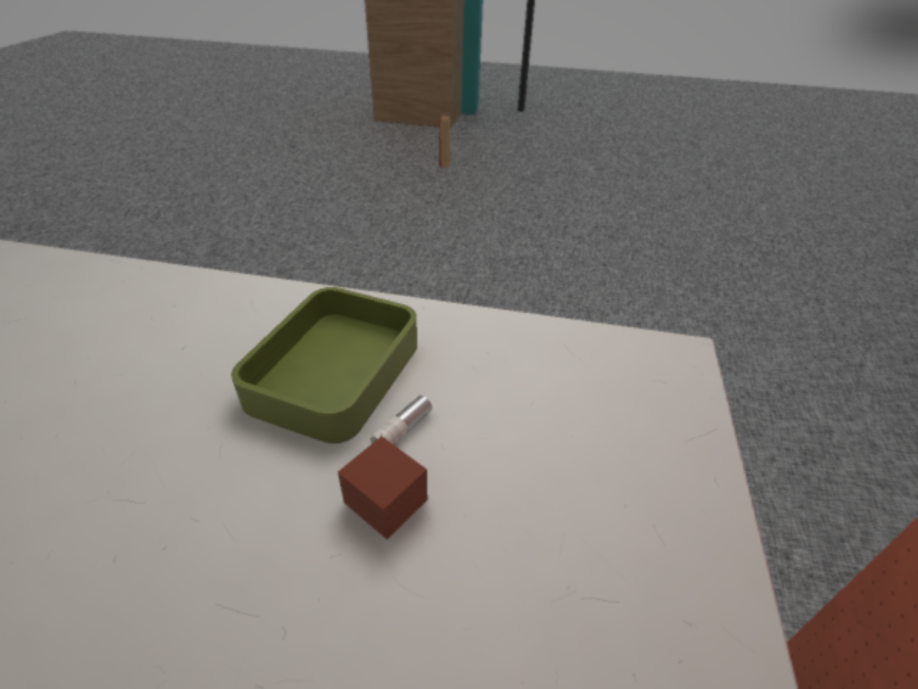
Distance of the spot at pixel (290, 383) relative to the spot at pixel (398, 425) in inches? 3.9
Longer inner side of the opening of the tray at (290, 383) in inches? 4.7
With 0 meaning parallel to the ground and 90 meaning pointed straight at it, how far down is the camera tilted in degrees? 40
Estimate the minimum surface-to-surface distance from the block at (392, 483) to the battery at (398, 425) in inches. 0.3
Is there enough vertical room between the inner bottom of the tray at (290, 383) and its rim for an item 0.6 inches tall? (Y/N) Y
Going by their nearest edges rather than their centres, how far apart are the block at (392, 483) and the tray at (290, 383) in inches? 1.4
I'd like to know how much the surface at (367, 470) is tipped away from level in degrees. 0
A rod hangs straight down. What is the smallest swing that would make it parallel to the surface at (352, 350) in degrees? 90
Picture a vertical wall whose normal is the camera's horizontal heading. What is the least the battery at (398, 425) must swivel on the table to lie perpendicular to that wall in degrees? 37
